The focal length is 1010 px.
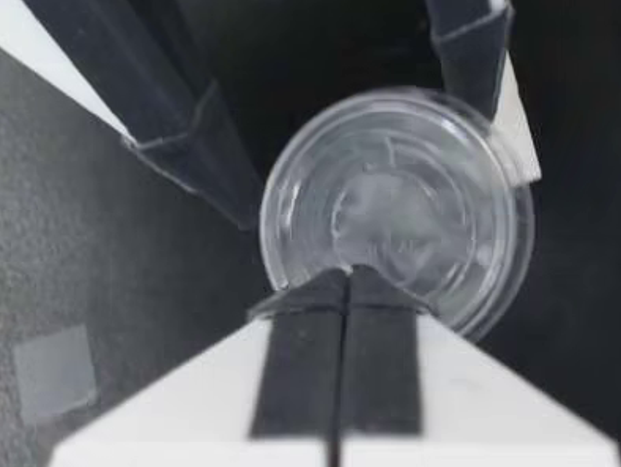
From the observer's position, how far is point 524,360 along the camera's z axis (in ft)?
0.61

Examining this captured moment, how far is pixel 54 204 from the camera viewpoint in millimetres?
231

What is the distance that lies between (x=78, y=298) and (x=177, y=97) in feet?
0.27

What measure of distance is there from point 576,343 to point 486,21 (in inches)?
2.61

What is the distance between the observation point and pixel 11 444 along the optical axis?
0.718 ft

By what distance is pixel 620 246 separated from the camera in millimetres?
187

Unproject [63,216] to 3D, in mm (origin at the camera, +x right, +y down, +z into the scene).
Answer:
(-56, -4, 229)

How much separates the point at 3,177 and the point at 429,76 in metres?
0.10

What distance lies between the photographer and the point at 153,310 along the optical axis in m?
0.22

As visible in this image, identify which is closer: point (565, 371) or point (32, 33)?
point (32, 33)

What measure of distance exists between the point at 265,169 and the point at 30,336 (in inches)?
2.55

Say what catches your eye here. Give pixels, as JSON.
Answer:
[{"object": "cup", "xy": [396, 213]}]

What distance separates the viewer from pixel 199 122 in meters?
0.16

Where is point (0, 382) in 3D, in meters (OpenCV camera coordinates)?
(-0.069, 0.033, 0.224)

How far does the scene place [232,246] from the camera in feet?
0.70

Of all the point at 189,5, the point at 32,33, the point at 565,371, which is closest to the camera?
the point at 32,33

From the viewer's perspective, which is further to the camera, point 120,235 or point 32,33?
point 120,235

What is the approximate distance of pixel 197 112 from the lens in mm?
159
